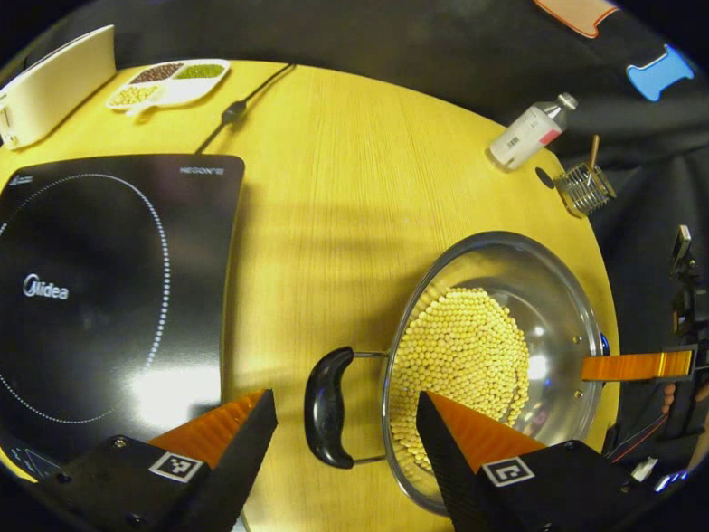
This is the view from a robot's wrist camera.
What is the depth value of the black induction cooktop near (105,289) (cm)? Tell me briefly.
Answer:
It's 13.4 cm away.
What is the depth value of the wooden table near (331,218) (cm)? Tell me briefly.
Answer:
It's 25.2 cm away.
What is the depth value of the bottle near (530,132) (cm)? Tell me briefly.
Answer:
It's 30.1 cm away.
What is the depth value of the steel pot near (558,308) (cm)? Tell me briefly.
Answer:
It's 23.5 cm away.
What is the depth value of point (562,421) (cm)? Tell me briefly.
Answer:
It's 19.9 cm away.
